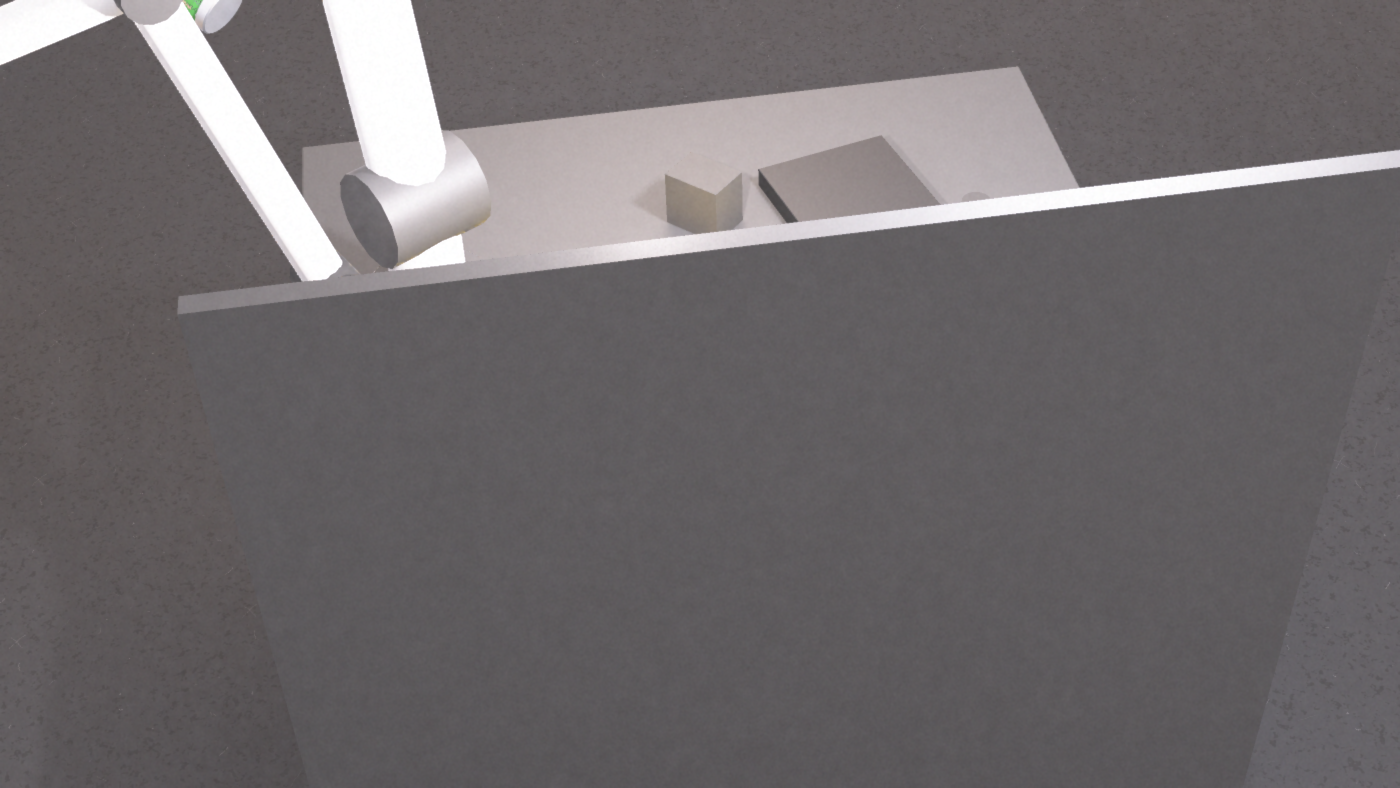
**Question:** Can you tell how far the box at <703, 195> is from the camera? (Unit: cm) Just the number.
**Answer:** 213

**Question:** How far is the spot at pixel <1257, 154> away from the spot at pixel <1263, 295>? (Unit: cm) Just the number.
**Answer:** 193

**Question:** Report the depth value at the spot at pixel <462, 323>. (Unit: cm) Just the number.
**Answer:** 140

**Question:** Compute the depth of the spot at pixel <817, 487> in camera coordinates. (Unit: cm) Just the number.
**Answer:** 157

